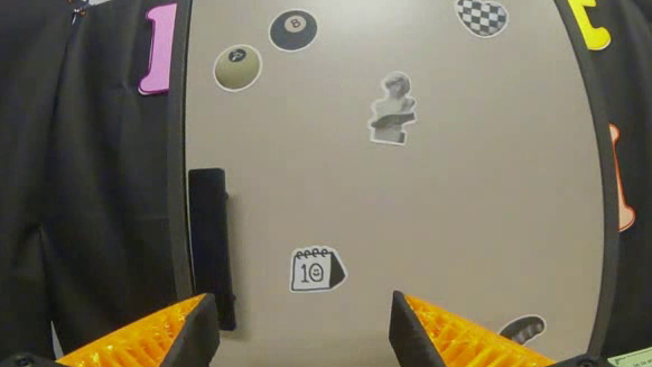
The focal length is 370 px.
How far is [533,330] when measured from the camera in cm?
24.1

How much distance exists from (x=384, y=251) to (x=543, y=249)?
12.9 cm

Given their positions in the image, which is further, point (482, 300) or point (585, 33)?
point (585, 33)

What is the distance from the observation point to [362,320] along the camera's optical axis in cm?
26.6

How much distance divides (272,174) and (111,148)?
2.508 feet

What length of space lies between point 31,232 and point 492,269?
1140 mm

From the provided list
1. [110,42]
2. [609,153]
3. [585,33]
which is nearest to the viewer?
[609,153]

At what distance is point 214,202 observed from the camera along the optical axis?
25.2 cm

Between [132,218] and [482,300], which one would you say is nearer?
[482,300]

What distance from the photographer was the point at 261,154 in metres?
0.28

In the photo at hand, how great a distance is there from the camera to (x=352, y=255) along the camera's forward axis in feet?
0.88

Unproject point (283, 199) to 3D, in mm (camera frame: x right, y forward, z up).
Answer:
(-33, 278, -14)

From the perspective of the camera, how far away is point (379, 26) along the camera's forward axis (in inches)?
10.54

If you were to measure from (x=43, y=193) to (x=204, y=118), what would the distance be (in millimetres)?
928

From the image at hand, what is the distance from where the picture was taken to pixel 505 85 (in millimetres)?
248

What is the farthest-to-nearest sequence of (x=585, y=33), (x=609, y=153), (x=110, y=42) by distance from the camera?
1. (x=110, y=42)
2. (x=585, y=33)
3. (x=609, y=153)

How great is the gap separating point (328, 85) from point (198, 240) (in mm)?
170

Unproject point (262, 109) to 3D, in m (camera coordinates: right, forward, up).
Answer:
(-0.052, 0.283, 0.068)

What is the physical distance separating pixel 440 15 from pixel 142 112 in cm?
80.1

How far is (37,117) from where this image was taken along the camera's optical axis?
86.7 cm

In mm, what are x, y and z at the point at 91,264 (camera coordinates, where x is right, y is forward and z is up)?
(-622, 792, -265)

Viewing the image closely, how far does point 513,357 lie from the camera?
0.09 meters
